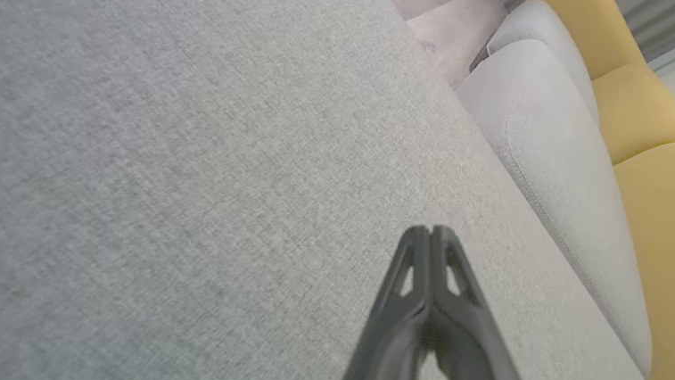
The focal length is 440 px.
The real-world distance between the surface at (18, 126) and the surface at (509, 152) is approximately 572 millimeters.
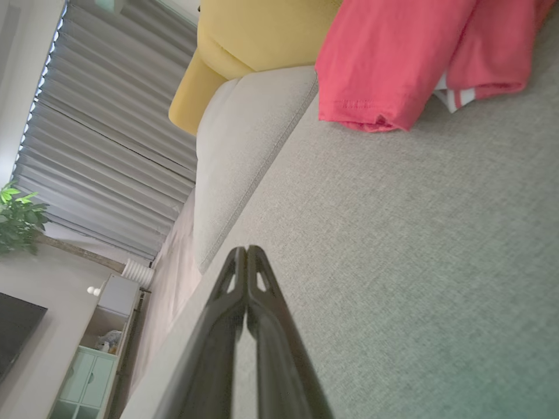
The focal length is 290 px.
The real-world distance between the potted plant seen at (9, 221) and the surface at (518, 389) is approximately 3703 millimeters.
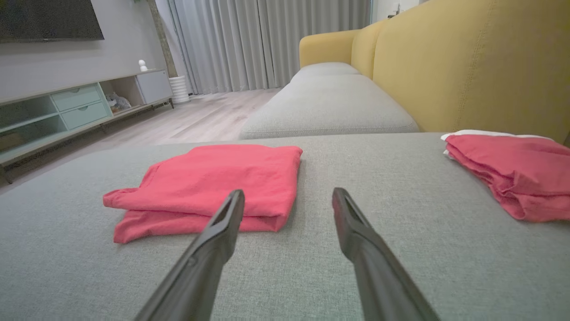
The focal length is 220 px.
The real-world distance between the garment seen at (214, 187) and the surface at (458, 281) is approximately 246 millimeters.
